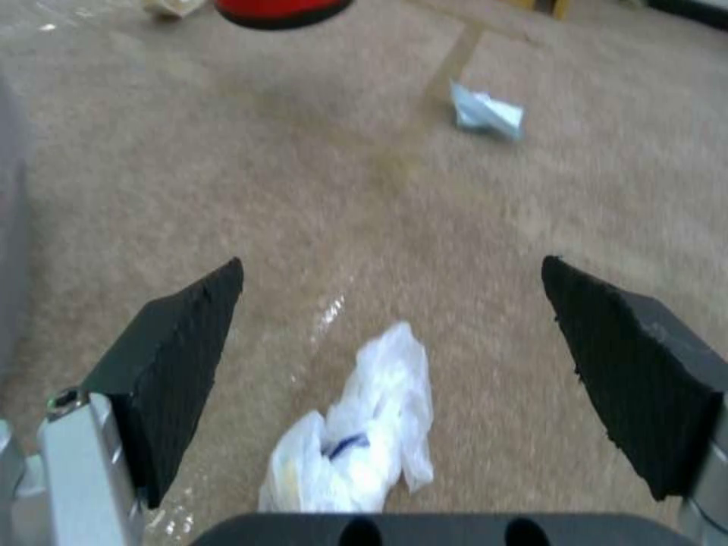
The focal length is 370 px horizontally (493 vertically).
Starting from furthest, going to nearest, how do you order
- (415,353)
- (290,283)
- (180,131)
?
(180,131) > (290,283) > (415,353)

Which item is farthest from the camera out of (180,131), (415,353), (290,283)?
(180,131)

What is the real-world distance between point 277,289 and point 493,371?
18.8 cm

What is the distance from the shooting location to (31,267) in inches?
12.19

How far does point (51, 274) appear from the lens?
0.308 metres

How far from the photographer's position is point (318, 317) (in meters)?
0.309

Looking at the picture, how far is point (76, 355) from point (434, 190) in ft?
1.162

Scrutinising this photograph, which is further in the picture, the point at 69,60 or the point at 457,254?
the point at 69,60

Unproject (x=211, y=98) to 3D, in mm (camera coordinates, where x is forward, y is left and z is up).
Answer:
(500, 208, 177)

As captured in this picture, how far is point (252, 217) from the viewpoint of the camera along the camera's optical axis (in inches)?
14.54

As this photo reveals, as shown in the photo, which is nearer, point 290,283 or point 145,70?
point 290,283

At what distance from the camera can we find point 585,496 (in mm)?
246

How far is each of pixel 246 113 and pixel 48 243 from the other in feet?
0.802

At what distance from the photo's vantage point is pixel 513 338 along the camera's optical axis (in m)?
0.318

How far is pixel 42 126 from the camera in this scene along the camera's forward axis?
0.429m

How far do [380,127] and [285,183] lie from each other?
0.526 ft

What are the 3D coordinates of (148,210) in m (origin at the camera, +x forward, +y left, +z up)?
(0.361, 0.212, 0.046)

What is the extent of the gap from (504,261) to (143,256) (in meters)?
0.342

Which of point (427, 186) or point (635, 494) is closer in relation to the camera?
point (635, 494)

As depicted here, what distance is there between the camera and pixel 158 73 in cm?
52.8

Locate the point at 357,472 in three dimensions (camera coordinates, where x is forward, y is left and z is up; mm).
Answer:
(187, 3, -76)

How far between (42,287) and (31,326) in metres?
0.034

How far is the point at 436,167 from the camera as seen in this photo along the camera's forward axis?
460 mm
